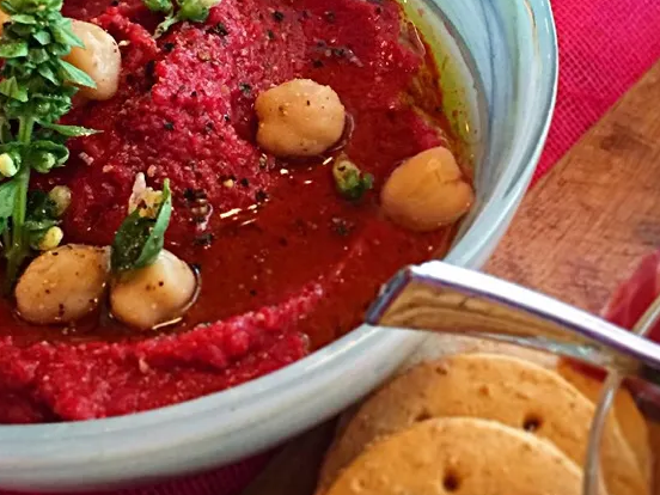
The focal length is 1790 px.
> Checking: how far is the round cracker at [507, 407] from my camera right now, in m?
Looks like 0.306 metres.
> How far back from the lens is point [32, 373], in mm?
Point [32, 373] sits about 283 millimetres away.
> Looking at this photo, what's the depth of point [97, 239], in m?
It's about 0.309 metres away.
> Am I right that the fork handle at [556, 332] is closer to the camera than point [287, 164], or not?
Yes
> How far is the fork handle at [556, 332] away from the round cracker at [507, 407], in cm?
approx 5.2 centimetres
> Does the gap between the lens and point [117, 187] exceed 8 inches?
Yes
